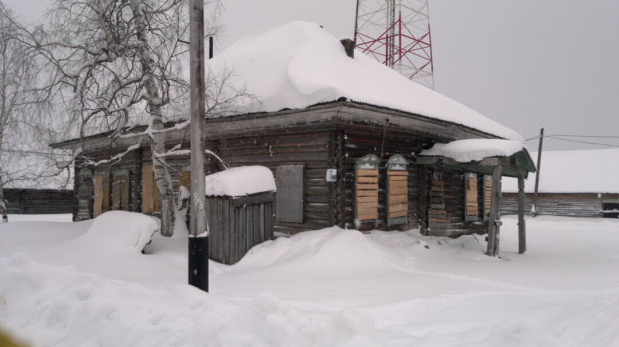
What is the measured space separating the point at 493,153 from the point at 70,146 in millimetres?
15798

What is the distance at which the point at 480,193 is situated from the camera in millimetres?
14359

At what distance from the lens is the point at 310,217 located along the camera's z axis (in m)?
9.39

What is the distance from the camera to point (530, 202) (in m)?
28.9

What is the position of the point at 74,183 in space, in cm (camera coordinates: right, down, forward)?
(-1066, 45, 1711)

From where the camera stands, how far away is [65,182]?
8555 mm

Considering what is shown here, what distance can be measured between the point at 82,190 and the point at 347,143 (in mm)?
13630

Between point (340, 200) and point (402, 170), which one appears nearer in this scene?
point (340, 200)

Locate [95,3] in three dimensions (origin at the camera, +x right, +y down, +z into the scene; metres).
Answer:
(-4.45, -3.55, 7.86)

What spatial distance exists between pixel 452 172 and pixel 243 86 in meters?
7.44

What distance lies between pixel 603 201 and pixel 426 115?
23.2 m

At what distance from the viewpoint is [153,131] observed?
827 centimetres

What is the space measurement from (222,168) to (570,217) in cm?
2624

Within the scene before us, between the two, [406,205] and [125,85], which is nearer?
[125,85]

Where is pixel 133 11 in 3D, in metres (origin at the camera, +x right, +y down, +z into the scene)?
(-3.82, -3.51, 8.18)

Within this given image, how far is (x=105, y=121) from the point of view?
8.55 metres

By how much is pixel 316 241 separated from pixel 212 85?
5001 millimetres

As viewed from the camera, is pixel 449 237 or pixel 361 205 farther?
pixel 449 237

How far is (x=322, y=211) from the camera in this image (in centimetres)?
917

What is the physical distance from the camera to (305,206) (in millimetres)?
9492

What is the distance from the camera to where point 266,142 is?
10258 millimetres
